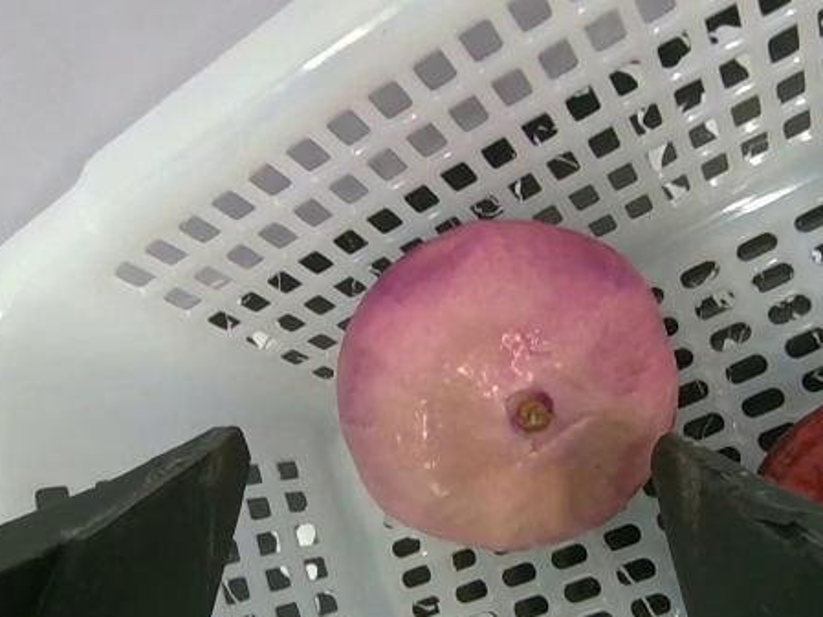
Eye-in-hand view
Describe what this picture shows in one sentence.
A round pinkish-purple item that looks like a fruit or vegetable sits in a white plastic basket with holes, with dark gripper fingers on either side and part of a red object at the right edge.
How far is the basket near column 92, row 242 displaced sideways from the gripper fingers?
7.8 cm to the left.
Please find the distance between the pink-purple bulb near column 506, row 381 and the gripper's fingertips.
1.9 cm.
How far does the hand have to reach forward to get level with the basket near column 92, row 242?
3.7 cm.
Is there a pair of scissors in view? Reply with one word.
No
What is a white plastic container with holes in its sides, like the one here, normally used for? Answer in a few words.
Holding or carrying things
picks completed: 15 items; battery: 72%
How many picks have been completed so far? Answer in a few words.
15 items
